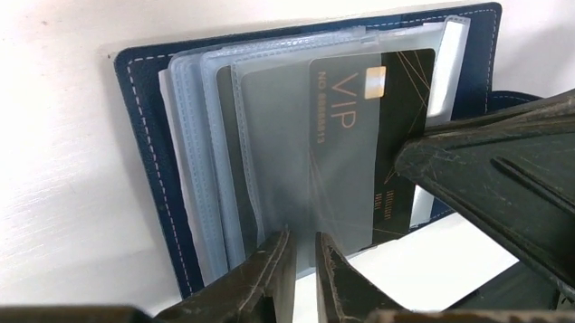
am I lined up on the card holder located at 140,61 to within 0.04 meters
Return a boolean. False
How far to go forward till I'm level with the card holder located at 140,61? That'd be 0.017 meters.
